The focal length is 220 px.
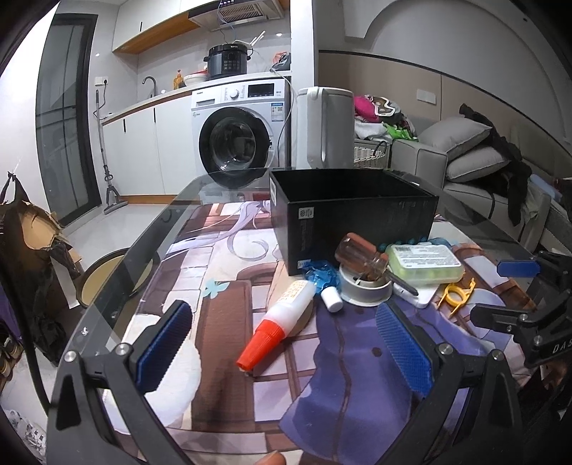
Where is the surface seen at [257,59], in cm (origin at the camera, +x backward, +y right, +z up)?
(-116.1, -18.9, 125.0)

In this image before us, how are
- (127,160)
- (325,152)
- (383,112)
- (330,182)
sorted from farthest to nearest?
(127,160) > (383,112) > (325,152) > (330,182)

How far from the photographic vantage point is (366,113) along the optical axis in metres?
1.170

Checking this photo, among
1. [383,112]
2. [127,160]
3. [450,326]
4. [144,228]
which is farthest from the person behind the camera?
[127,160]

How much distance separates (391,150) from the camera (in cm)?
123.2

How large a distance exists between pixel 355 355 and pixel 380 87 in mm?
1842

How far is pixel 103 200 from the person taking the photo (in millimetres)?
1567

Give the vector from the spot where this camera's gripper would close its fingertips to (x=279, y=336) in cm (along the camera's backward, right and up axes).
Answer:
(-0.3, -0.3, -3.0)

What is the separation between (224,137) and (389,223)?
4.221 feet

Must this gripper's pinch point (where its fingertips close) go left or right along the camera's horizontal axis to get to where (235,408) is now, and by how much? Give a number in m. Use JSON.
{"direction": "left", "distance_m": 0.029}

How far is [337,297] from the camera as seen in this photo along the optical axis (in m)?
0.164

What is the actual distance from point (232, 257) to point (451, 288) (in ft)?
0.772

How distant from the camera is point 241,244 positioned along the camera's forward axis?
26.0cm

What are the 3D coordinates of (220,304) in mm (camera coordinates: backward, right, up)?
(-176, -55, -57)

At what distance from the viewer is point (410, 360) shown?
6.8 cm

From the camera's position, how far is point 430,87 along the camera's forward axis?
1166mm

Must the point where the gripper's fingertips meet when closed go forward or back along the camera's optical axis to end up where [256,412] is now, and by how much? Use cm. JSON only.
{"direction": "back", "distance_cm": 3.3}

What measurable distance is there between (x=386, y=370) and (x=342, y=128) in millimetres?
458

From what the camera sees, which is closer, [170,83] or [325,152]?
[325,152]

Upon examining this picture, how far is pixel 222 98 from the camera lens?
1053 mm

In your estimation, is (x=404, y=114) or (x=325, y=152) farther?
(x=404, y=114)

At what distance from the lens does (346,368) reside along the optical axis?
123 millimetres

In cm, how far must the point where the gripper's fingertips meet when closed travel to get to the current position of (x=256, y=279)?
8.0

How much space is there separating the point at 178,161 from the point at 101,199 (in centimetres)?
102.3

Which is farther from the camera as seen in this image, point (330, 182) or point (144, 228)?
point (144, 228)

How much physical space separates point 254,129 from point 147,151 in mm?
1007

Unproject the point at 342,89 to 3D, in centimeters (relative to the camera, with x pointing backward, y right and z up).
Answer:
(-38.1, 12.3, 31.6)
